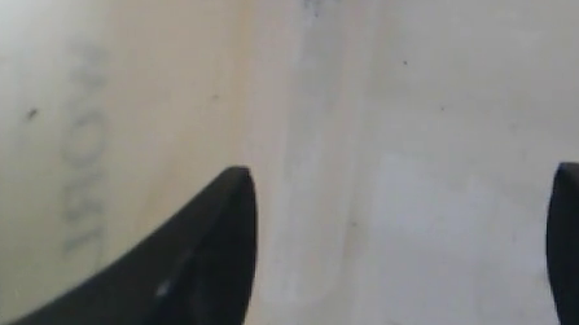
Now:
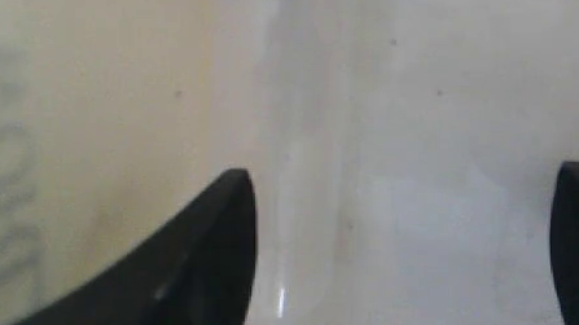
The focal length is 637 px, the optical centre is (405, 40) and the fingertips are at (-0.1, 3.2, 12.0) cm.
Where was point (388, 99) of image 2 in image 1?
[396, 111]
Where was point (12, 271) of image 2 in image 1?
[81, 241]
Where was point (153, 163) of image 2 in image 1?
[194, 154]
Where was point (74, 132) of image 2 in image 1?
[140, 120]
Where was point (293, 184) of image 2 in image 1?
[308, 182]
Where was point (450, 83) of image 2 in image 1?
[449, 99]
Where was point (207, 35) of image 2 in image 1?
[245, 47]
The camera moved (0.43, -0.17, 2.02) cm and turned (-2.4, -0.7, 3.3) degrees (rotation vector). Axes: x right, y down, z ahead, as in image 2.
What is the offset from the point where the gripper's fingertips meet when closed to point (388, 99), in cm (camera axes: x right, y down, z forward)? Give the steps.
Match in image 1: (396, 111)
Lens distortion: small
Corrected for the turn = (396, 111) rotated by (2.4, 0.7, -3.3) degrees = (407, 84)
Disparity in x = 407 - 388 = 19 px
Pixels from centre = 407 - 405 = 2 px
Depth = (focal length * move right - pixels from centre * move ahead) / disparity = (637 * 0.43 - 2 * 2.02) / 19 = (273.91 - 4.04) / 19 = 269.87 / 19 = 14.2 cm
Right of the camera = (x - centre x) * depth / focal length = (388 - 405) * 14.2 / 637 = -0.4 cm
Down from the camera = (y - centre y) * depth / focal length = (99 - 40) * 14.2 / 637 = 1.3 cm
From the fingertips = (right, down, depth) - fingertips = (-0.4, 1.3, 14.2) - (-0.1, 3.2, 12.0) = (-0.3, -1.9, 2.2) cm
Is that point where the fingertips would close? no
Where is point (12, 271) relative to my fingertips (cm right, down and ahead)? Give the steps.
Match in image 1: (81, 241)
Lens distortion: small
Corrected for the turn = (81, 241) rotated by (2.4, 0.7, -3.3) degrees = (106, 229)
Disparity in x = 106 - 12 = 94 px
Pixels from centre = 106 - 405 = -299 px
Depth = (focal length * move right - pixels from centre * move ahead) / disparity = (637 * 0.43 - (-299) * 2.02) / 94 = (273.91 - (-603.98)) / 94 = 877.89 / 94 = 9.3 cm
Right of the camera = (x - centre x) * depth / focal length = (12 - 405) * 9.3 / 637 = -5.7 cm
Down from the camera = (y - centre y) * depth / focal length = (271 - 40) * 9.3 / 637 = 3.4 cm
From the fingertips = (right, down, depth) - fingertips = (-5.7, 3.4, 9.3) - (-0.1, 3.2, 12.0) = (-5.6, 0.2, -2.7) cm
Is that point where the fingertips would close? no
